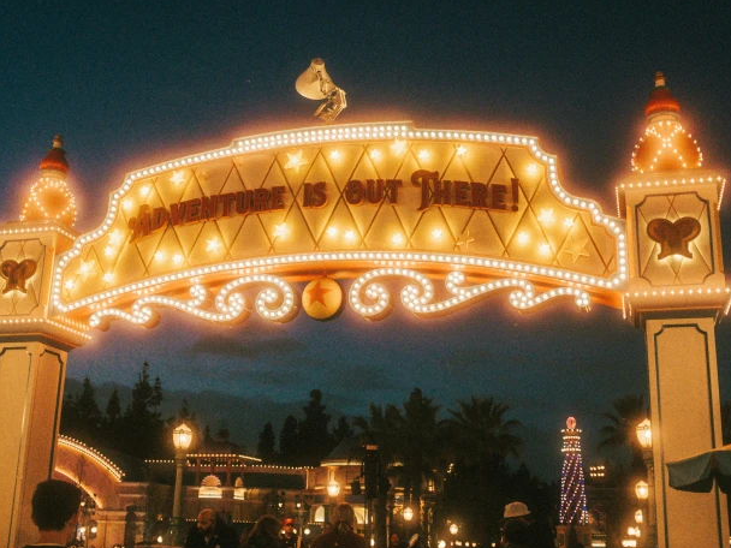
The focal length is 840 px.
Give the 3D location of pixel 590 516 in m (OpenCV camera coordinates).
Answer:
(19.60, 21.07, 73.24)

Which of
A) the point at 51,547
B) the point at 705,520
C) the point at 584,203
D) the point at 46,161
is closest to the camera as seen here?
the point at 51,547

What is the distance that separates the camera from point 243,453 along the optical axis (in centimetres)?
5370

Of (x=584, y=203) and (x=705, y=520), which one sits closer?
(x=705, y=520)

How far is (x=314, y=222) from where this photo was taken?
39.9 feet

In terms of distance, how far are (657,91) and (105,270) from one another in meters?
8.62

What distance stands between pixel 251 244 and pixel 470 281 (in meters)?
3.24

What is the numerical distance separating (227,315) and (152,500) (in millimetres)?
31601

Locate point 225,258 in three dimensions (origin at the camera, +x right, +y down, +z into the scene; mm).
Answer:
(-2070, -223, 12347)

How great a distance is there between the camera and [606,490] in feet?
244

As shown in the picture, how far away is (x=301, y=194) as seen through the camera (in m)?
12.4

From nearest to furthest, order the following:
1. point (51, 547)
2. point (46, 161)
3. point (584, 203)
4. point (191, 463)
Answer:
point (51, 547)
point (584, 203)
point (46, 161)
point (191, 463)

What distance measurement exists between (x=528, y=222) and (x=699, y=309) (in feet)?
8.47

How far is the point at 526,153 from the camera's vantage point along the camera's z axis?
1185 cm

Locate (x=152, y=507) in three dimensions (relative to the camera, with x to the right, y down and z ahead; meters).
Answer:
(-10.43, 11.43, 40.85)

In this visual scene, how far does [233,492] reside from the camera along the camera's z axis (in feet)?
150

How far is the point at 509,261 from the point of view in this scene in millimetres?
11347

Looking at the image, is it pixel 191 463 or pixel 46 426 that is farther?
pixel 191 463

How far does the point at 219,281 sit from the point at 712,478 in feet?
25.3

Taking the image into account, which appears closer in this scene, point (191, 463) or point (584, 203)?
point (584, 203)

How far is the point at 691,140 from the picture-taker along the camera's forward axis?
11.0 metres

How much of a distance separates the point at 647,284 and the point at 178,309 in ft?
21.8

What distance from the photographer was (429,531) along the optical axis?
53.6 m
